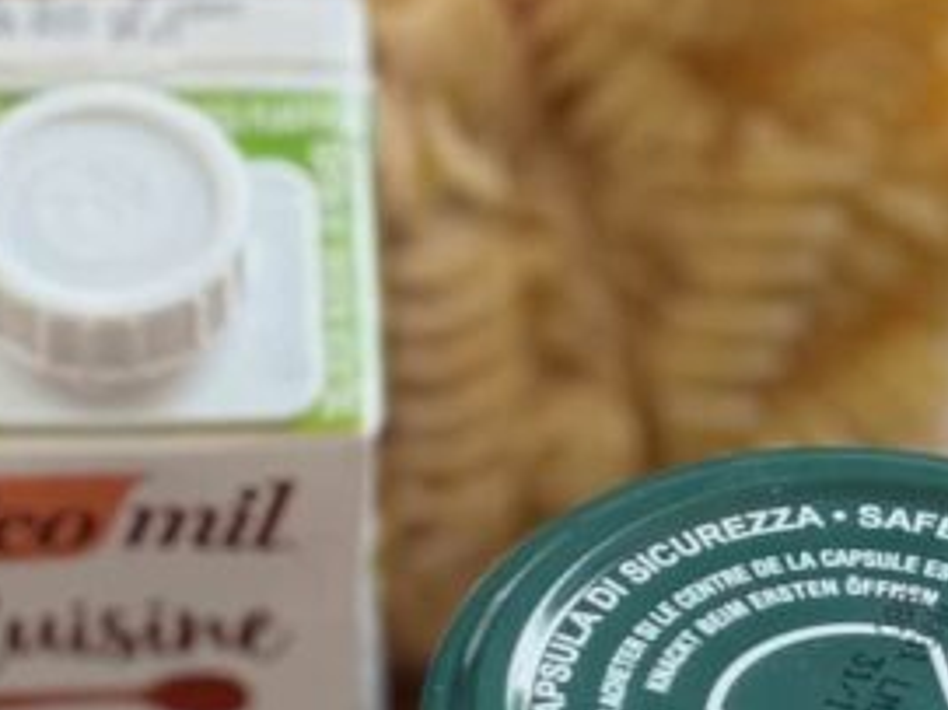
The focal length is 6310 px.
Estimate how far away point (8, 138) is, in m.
0.578
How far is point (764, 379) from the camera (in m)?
0.643
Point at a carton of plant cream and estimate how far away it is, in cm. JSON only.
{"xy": [131, 505], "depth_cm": 57.2}
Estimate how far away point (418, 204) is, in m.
0.614
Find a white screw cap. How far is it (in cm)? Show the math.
Location: (103, 232)
Edges: (54, 96), (159, 379)
Apparent size = √((159 - 54)² + (379 - 96)²) = 302 px
True size ≈ 2.7 cm
Distance from the camera = focal length × true size / apparent size = 6310 × 2.7 / 302 = 56.4 cm
